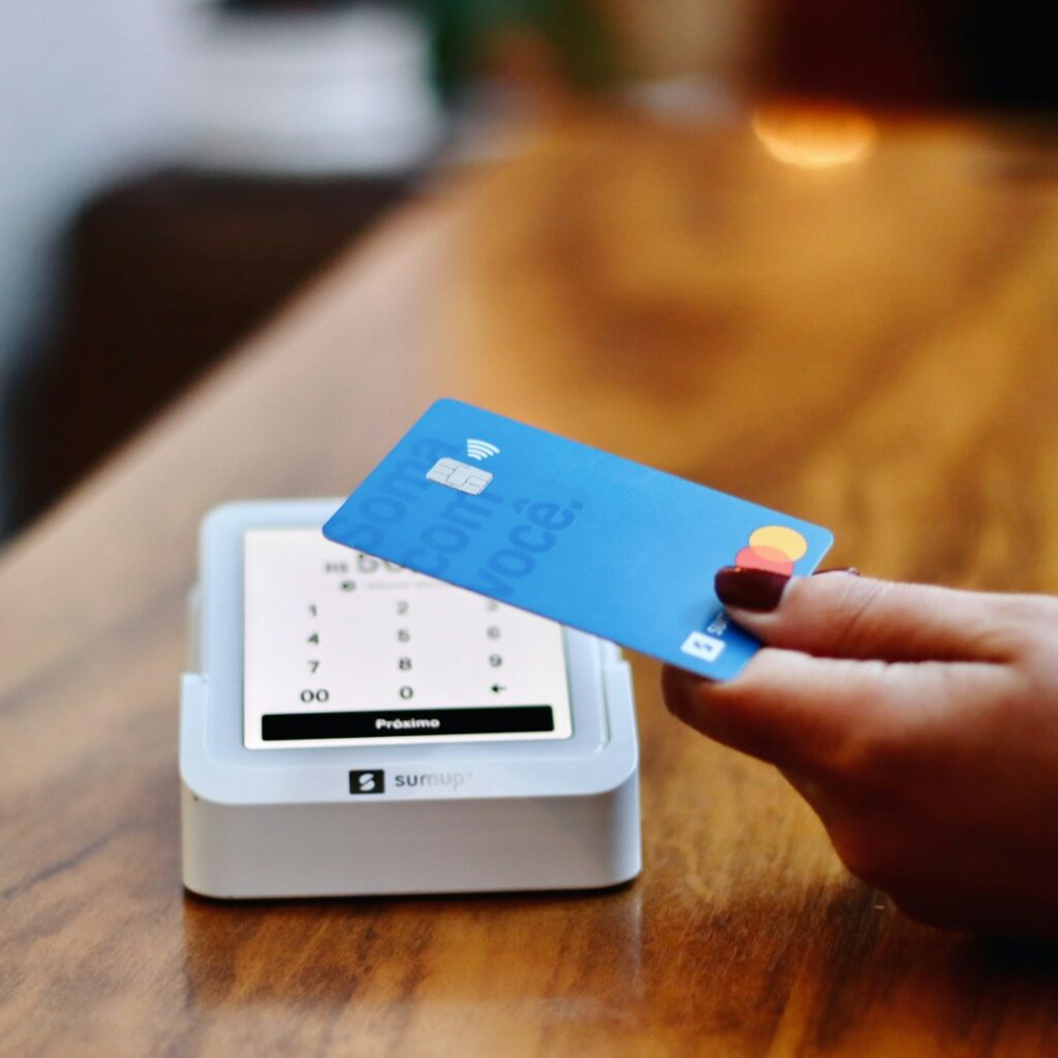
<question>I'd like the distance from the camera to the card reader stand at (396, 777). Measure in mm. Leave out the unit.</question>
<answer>435</answer>
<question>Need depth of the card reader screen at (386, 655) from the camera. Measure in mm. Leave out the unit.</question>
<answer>456</answer>
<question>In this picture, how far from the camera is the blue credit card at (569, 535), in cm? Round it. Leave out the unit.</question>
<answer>42</answer>
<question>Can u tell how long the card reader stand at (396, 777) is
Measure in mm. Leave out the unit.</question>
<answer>91</answer>
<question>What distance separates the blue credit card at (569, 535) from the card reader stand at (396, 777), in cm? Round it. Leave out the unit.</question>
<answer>6</answer>
